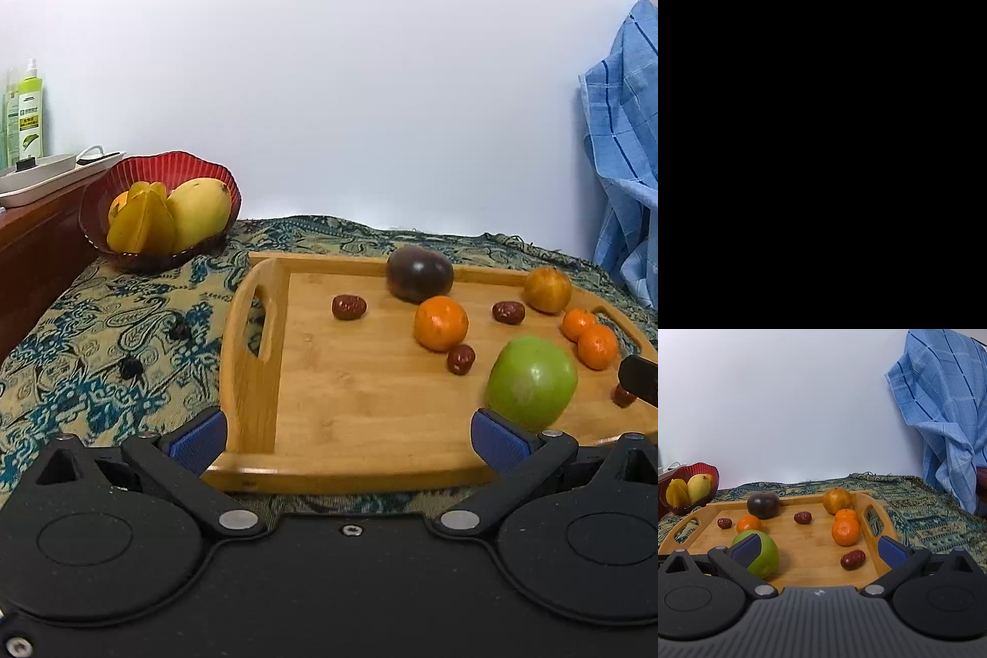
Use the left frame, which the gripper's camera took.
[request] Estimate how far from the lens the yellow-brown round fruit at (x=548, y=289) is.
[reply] Roughly 33.1 centimeters from the viewpoint.
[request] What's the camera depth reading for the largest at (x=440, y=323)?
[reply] Depth: 26.7 centimeters.
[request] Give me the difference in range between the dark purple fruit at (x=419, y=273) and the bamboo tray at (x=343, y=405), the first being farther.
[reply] Around 9.4 centimeters, I think.
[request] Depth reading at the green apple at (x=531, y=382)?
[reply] Its depth is about 19.1 centimeters.
